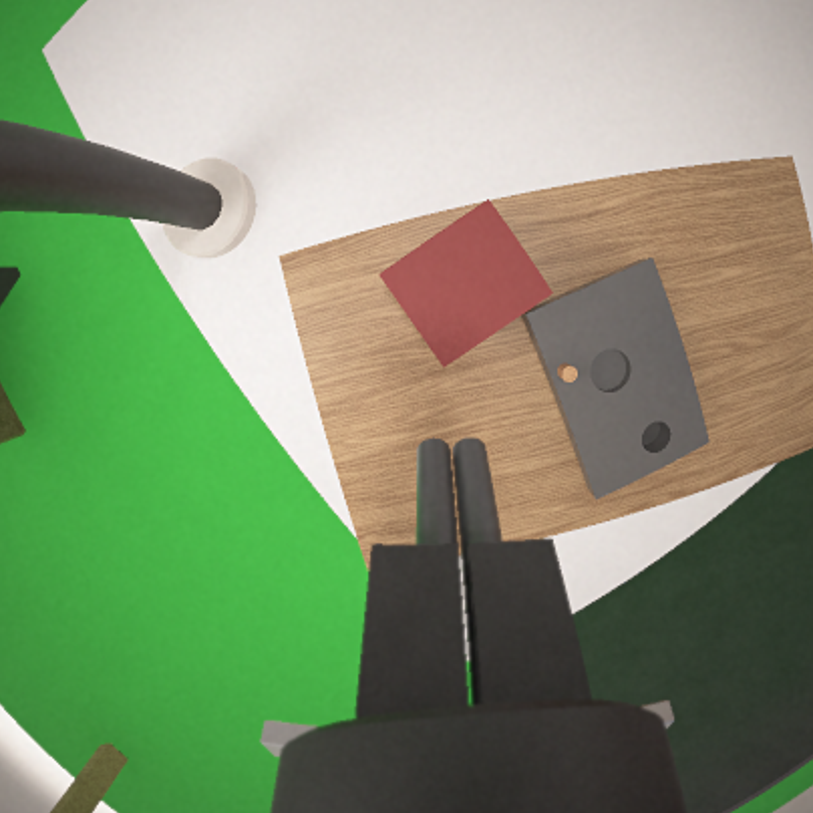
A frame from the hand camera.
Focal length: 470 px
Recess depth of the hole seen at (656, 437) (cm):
2.3 centimeters
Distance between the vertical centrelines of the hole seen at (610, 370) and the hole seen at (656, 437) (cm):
7.4 centimeters
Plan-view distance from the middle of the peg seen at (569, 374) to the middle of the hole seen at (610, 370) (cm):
3.9 centimeters
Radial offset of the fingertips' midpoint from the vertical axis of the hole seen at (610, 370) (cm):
13.2 centimeters
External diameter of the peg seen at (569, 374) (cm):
1.2 centimeters
